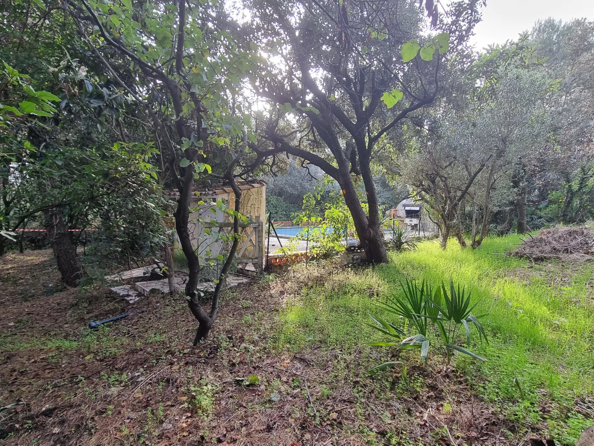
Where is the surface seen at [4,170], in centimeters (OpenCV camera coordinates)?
(-273, -49, 278)

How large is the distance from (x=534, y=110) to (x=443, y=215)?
9.72ft

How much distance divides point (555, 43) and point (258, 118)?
21.5 metres

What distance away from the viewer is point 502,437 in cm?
174

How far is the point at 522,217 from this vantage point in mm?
10613

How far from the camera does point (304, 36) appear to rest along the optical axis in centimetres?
530

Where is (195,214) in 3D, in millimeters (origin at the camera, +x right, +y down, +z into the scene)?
(-2246, -184, 6597)

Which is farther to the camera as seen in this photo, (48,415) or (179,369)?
(179,369)

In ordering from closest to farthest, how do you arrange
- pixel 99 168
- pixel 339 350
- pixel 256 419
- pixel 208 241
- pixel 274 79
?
pixel 256 419
pixel 99 168
pixel 339 350
pixel 274 79
pixel 208 241

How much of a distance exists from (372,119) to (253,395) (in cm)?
676

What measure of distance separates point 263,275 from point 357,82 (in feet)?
14.3

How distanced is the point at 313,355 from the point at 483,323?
180 cm

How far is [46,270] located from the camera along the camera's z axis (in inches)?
276

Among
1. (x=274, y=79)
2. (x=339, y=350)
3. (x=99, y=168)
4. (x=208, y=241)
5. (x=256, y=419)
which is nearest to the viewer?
(x=256, y=419)

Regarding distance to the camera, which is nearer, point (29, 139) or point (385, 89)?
point (29, 139)

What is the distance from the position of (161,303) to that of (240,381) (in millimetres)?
2519

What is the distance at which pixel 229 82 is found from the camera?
2.08 metres

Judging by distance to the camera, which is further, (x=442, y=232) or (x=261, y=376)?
(x=442, y=232)

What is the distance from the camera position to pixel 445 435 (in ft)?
5.90

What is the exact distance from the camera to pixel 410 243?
26.4 feet

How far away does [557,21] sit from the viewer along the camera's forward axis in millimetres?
16943

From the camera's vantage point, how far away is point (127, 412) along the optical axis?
2.07 meters

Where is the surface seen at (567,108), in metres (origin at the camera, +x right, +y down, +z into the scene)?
(9.19, -3.90, 10.17)
